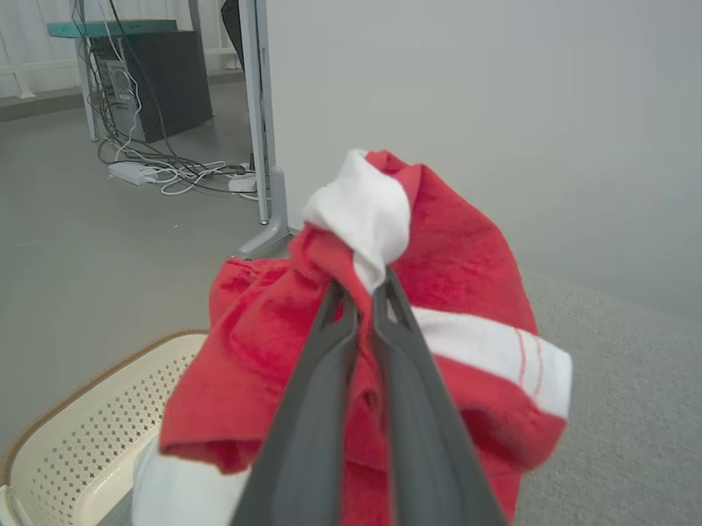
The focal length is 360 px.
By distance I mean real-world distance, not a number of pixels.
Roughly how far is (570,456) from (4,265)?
1263 millimetres

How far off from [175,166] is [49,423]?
3.952 ft

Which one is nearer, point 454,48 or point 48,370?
point 454,48

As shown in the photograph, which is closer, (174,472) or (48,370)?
(174,472)

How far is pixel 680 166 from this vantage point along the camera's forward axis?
472 mm

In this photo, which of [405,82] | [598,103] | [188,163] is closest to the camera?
[598,103]

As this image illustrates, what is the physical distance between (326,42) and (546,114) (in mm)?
431

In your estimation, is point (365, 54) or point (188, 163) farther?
point (188, 163)

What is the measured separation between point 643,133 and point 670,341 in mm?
352

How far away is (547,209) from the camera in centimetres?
60.5

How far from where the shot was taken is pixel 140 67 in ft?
4.984

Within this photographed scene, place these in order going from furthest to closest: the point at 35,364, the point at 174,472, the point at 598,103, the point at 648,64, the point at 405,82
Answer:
the point at 35,364
the point at 405,82
the point at 598,103
the point at 648,64
the point at 174,472

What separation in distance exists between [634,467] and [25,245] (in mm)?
1359

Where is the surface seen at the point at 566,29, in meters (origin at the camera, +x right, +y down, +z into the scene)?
(0.307, -0.334, 0.474)

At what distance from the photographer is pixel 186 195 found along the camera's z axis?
4.183 feet

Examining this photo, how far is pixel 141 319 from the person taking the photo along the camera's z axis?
2.599 ft

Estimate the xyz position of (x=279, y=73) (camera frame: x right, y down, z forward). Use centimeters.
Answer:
(-15.6, -41.4, 77.6)

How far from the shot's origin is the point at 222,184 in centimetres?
134.5

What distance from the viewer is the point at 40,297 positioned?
843mm

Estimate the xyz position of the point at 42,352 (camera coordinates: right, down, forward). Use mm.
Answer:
(-608, 177, 721)

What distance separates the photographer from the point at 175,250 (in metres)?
1.000

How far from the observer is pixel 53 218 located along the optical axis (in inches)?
44.65

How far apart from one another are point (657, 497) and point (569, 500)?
2.01 inches
